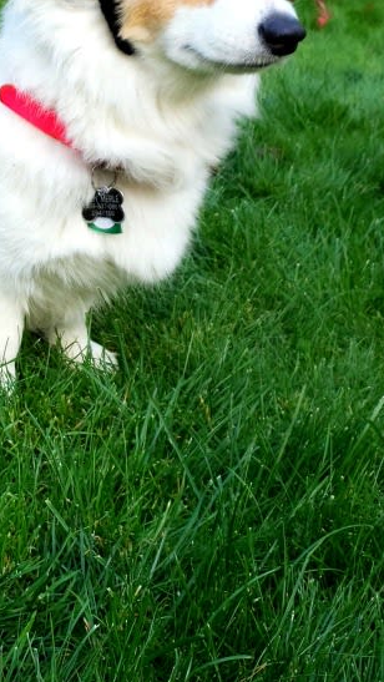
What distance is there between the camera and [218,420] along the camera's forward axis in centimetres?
233

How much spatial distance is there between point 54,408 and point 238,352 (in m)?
0.50

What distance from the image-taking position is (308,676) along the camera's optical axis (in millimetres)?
1758

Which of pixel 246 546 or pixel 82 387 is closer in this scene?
pixel 246 546

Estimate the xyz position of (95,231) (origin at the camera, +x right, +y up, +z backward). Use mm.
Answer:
(-205, 233, -2281)

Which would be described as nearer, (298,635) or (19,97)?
(298,635)

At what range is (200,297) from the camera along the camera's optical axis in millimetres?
2979

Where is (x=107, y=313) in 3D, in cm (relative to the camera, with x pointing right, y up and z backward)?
(-23, 8, -298)

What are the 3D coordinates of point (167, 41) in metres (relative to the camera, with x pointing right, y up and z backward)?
(-0.04, 0.59, -2.08)

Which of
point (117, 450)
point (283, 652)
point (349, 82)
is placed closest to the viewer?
point (283, 652)

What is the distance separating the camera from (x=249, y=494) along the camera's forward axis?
2.08m

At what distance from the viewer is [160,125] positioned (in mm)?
2261

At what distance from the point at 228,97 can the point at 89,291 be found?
1.79 feet

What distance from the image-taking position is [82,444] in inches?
87.9

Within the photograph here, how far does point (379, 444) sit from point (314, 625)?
56 centimetres

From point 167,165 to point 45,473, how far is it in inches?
27.2

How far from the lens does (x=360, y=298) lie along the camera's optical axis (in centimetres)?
306

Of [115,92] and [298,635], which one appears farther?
[115,92]

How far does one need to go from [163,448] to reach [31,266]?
1.53ft

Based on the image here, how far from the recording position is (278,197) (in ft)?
12.1

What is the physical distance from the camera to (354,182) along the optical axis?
3.85 meters

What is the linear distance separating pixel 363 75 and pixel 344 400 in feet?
9.70

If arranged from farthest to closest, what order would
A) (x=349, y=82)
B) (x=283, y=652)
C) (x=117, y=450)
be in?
(x=349, y=82)
(x=117, y=450)
(x=283, y=652)
